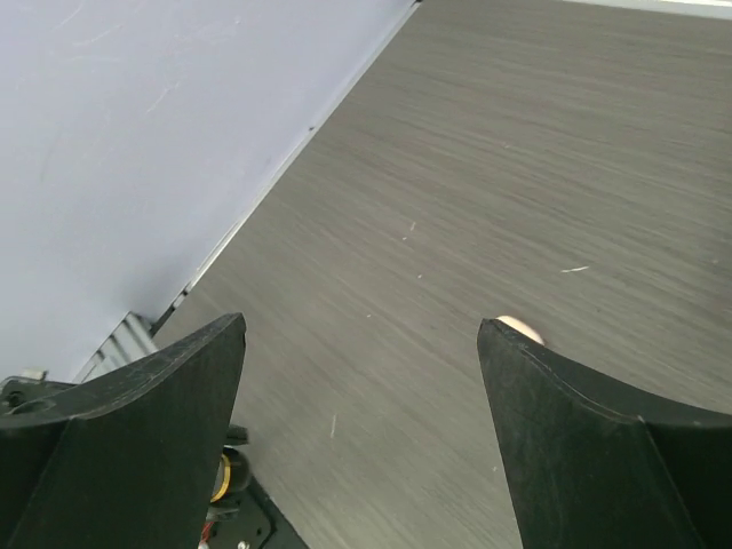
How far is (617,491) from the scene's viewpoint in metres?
0.067

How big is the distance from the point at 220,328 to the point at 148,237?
592 millimetres

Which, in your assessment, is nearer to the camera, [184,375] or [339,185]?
[184,375]

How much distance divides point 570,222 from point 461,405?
8.45 inches

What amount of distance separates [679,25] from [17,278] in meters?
0.836

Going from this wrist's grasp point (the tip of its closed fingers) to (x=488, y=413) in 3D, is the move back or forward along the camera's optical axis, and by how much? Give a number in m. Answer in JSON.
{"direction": "forward", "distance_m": 0.264}

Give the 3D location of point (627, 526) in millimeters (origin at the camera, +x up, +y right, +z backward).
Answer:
(-39, 40, -69)

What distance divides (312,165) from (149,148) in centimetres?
21.8

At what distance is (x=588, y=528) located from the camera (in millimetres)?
78

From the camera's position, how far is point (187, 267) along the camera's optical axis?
0.713m

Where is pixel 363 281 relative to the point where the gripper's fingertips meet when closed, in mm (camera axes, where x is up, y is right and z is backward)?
(9, -3, -380)

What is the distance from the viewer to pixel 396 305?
49.8 cm

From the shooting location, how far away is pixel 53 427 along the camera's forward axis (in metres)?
0.060

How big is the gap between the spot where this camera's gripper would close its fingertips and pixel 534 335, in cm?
31.6

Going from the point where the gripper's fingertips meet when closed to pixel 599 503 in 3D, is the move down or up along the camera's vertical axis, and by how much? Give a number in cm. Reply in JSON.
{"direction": "down", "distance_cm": 2.0}

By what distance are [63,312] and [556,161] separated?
66.4 centimetres

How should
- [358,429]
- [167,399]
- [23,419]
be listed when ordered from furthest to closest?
[358,429] > [167,399] > [23,419]

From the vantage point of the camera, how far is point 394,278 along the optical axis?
1.686ft

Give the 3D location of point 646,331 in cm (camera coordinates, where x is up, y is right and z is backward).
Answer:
(-5.0, 24.3, -38.7)

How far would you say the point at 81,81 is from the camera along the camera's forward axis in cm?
50.3

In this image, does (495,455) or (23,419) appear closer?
(23,419)

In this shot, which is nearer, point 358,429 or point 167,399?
point 167,399

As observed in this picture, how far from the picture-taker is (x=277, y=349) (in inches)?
21.32

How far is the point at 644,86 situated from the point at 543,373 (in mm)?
521

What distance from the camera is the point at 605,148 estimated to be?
472mm

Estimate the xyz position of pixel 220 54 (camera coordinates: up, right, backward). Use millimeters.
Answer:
(294, -198, -595)

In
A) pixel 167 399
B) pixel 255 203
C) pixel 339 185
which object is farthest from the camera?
pixel 255 203
